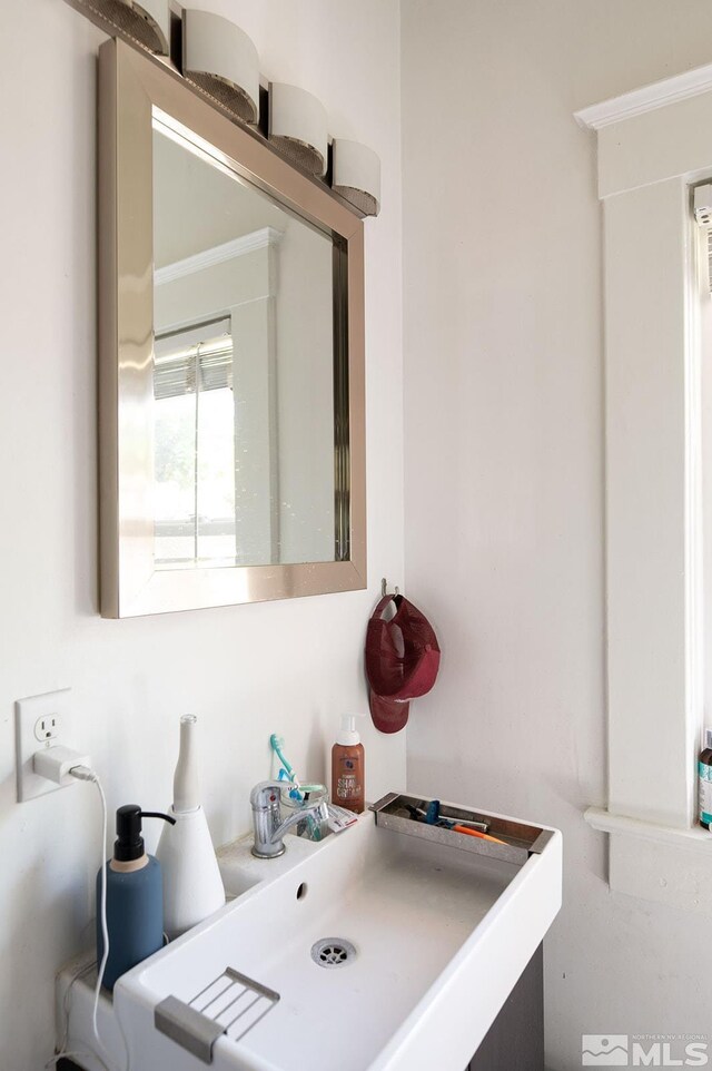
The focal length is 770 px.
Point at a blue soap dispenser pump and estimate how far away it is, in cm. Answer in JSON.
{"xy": [130, 897], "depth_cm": 78.6}
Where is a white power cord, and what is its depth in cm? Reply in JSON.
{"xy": [102, 900], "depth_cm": 78.2}
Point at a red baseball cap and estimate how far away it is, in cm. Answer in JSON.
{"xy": [398, 661], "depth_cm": 134.3}
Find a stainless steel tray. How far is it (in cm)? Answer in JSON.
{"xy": [494, 825], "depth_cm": 114.4}
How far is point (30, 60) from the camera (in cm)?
80.7
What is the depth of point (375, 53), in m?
1.394
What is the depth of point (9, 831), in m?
0.788
